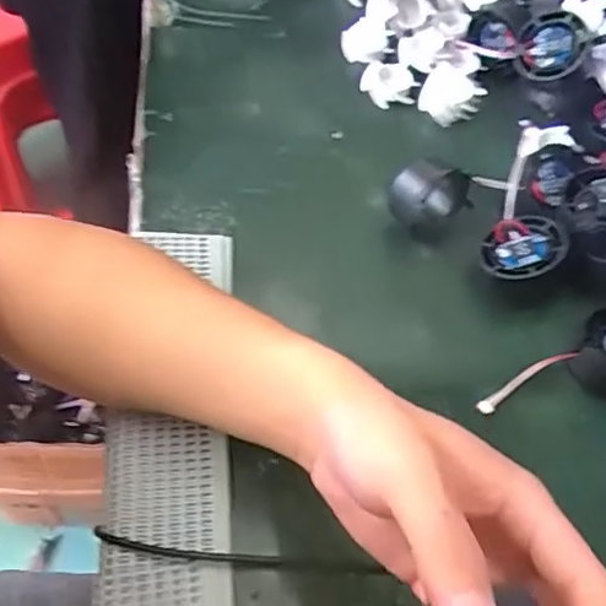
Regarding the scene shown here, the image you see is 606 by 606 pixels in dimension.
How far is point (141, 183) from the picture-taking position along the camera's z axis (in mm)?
460

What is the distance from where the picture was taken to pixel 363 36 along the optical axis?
0.538 m

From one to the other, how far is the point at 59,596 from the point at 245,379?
29.7 cm

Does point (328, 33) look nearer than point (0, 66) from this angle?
Yes

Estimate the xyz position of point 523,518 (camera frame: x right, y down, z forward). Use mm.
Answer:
(78, 76, 240)

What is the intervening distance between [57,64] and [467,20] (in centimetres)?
53.9

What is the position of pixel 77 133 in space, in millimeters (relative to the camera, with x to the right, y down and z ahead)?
(-307, -232, 961)

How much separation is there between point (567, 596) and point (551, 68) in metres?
0.375

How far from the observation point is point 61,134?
964 millimetres

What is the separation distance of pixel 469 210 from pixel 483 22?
0.175 metres

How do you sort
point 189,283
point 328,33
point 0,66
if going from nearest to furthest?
point 189,283 → point 328,33 → point 0,66

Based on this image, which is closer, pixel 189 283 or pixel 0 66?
pixel 189 283

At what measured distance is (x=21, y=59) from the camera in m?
0.847

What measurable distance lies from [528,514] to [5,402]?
82.5 cm

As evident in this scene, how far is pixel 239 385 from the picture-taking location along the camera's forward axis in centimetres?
30.9

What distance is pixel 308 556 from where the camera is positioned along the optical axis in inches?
13.49

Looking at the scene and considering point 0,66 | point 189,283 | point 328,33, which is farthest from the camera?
point 0,66

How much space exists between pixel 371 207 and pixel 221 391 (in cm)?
20.0

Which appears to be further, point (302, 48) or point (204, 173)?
point (302, 48)

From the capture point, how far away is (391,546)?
0.281 metres

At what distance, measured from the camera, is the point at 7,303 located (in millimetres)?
361

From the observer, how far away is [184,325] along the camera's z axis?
12.98 inches

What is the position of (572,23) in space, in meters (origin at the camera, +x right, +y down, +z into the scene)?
(0.193, -0.200, 0.480)
